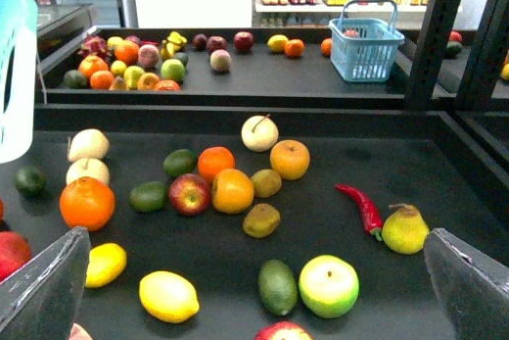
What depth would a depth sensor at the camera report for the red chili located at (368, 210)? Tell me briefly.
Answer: It's about 731 mm away.
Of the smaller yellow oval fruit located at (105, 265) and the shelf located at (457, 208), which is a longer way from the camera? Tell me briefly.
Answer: That would be the shelf.
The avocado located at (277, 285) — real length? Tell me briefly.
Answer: I'd say 84 mm.
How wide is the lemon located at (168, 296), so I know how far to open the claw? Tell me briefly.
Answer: It measures about 86 mm.
